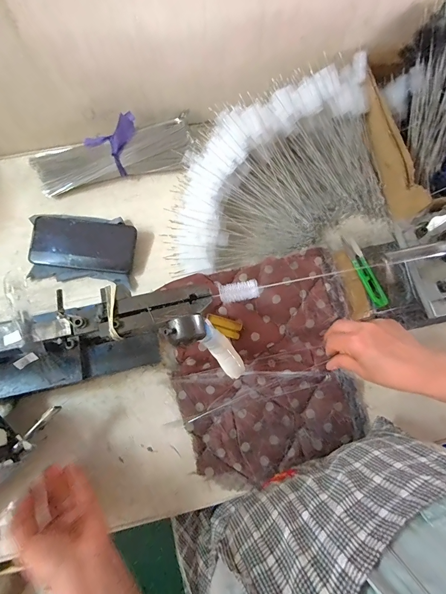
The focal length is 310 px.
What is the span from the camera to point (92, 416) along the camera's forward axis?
44.0cm

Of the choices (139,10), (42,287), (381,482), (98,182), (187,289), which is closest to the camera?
(381,482)

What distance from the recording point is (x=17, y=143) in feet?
1.71

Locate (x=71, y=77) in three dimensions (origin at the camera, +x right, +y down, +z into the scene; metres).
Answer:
(-0.219, -0.317, 0.446)

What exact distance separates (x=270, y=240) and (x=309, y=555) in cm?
38.3

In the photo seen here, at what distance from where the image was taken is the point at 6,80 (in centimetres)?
42.8

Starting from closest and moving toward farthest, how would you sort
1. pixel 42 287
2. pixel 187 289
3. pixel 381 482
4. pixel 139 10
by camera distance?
pixel 381 482 → pixel 187 289 → pixel 139 10 → pixel 42 287

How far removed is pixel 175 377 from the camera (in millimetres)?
446

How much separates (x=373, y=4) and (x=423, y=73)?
126 millimetres

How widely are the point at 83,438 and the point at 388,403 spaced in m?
0.44

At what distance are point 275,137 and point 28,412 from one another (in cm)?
54.9

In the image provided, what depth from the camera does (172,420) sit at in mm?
439

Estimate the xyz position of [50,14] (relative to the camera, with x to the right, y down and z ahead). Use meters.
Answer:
(-0.209, -0.342, 0.374)

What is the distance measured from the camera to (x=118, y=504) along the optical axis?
16.10 inches

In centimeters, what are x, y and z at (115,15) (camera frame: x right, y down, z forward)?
(-13.6, -35.6, 38.9)

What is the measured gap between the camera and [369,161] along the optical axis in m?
0.52

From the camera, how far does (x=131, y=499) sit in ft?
1.36

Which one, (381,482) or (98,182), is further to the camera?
(98,182)

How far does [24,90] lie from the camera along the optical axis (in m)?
0.44

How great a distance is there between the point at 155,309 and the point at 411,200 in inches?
16.34

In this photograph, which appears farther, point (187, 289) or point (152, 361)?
point (152, 361)

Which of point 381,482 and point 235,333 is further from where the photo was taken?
point 235,333

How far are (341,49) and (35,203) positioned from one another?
56.0cm
